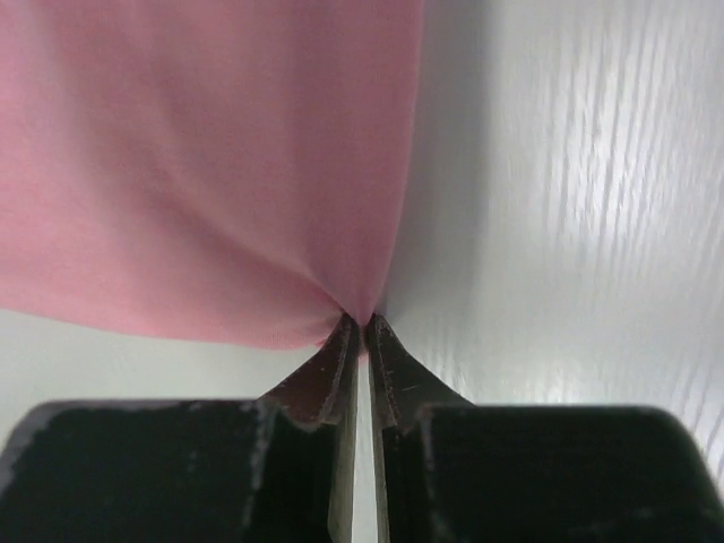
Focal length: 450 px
I need the distance from the fingertips to the cloth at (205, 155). Measure in cm. Number only.
Answer: 7.2
